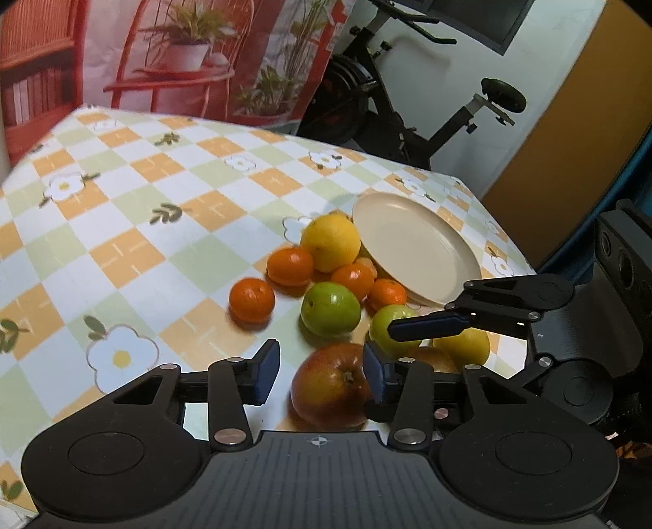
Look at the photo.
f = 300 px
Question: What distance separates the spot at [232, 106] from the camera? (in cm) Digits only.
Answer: 93.0

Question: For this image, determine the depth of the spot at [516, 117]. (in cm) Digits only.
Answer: 107.8

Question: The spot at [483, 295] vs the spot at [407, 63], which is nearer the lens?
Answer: spot at [483, 295]

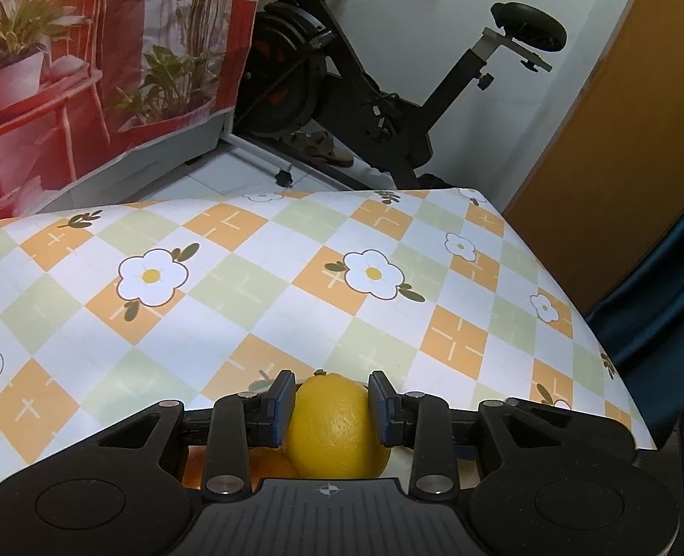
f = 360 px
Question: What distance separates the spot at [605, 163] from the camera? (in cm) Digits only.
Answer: 51.4

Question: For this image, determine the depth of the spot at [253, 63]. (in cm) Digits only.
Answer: 100.2

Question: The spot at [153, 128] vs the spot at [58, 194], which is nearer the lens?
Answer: spot at [58, 194]

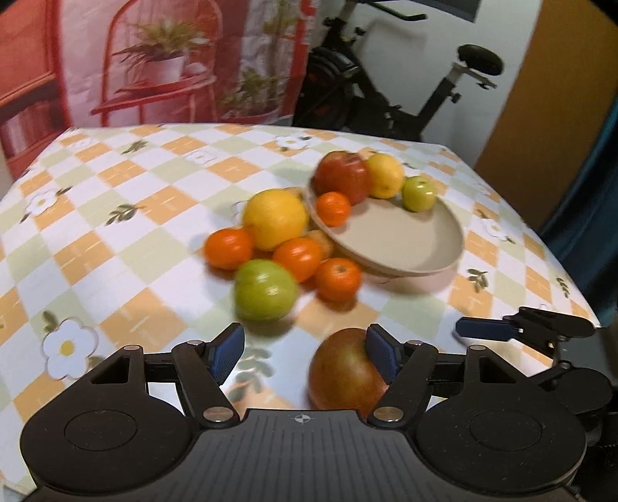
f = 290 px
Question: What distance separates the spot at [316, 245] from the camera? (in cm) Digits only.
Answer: 24.3

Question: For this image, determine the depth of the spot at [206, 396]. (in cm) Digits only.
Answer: 6.6

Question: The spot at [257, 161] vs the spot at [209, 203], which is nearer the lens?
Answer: spot at [209, 203]

